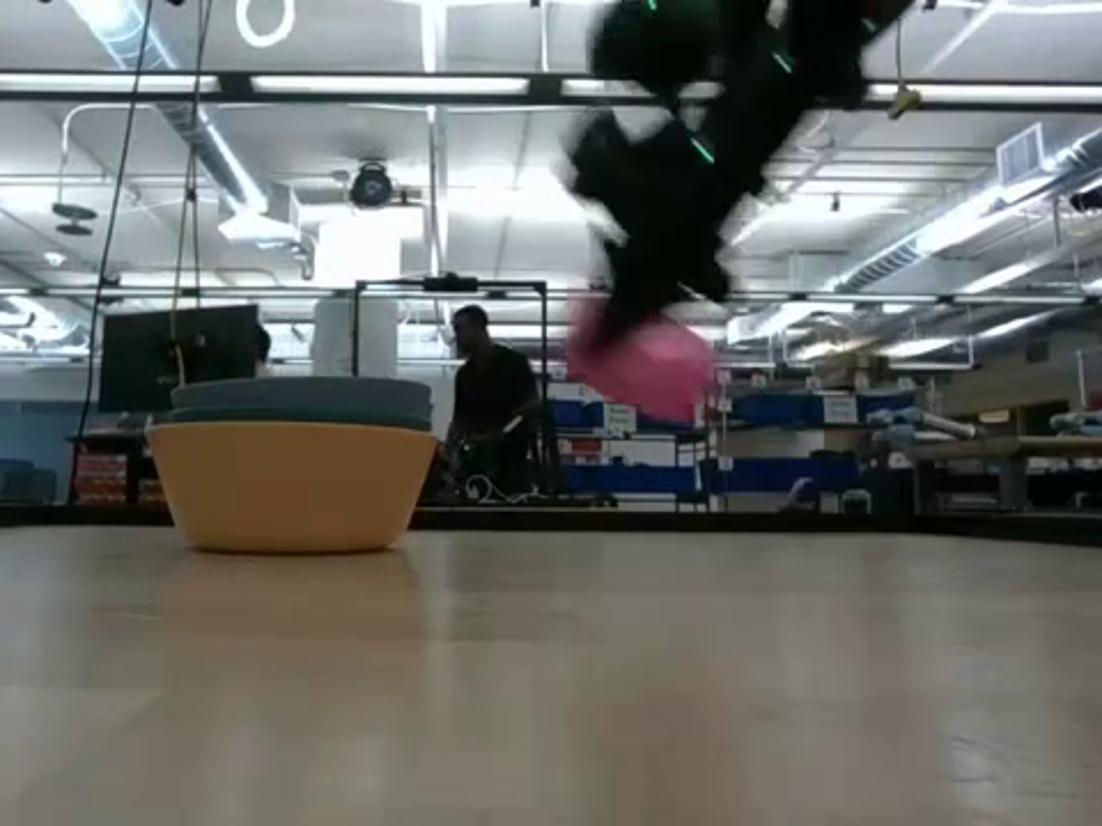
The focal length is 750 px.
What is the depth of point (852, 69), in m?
0.406
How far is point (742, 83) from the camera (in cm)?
41.6
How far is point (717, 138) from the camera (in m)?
0.419
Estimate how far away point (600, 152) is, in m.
0.442
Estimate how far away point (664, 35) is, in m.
0.422
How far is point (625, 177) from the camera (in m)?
0.377
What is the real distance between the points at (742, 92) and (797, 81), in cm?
2.8
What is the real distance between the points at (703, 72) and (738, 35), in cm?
2.7
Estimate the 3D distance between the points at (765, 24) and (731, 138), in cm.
7.7
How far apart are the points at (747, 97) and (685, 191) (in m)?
0.058
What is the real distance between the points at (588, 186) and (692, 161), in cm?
8.1
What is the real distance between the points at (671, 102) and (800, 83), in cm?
7.1
